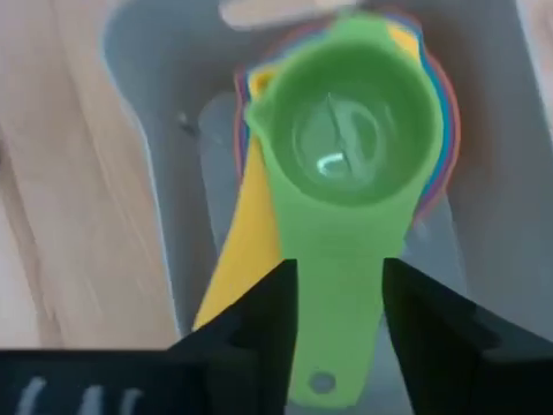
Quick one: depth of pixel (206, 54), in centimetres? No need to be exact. 15
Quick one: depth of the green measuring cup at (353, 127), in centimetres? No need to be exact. 12
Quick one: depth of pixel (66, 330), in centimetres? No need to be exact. 20
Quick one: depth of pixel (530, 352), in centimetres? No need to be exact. 5
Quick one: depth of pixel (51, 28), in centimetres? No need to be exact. 21
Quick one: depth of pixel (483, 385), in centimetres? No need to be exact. 5
